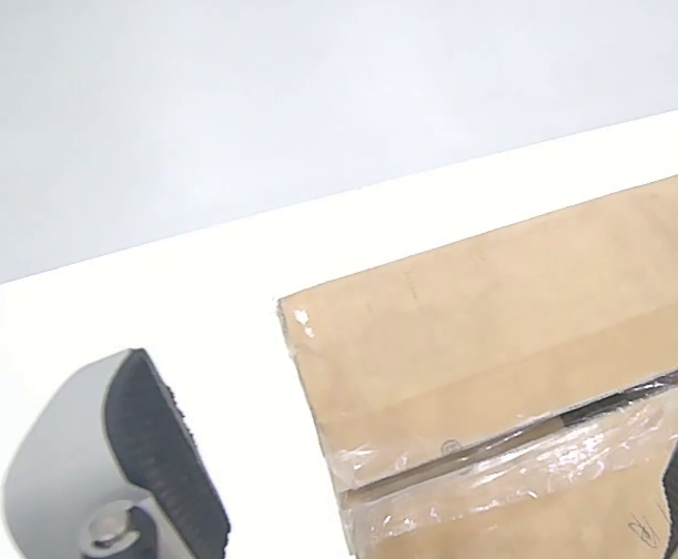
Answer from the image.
Q: From this vantage point, how far off is pixel [245, 268]?
A: 50.8 centimetres
Q: What's the range from the camera to the white round-cornered table at [76, 307]?
A: 50.6 centimetres
Q: Where along the depth axis is pixel [513, 390], counting from the camera?
A: 25.5 centimetres
Q: I need to know which of pixel [397, 173] and pixel [485, 335] is farther from the camera.
A: Pixel [397, 173]
Q: From where the camera is, is pixel [380, 99] the more distant one compared to pixel [467, 245]? Write 1 for yes and 0 for no.
A: 1
Q: Is distance camera to pixel [101, 159] smaller than 300 centimetres? Write 1 for yes and 0 for no.
A: 1
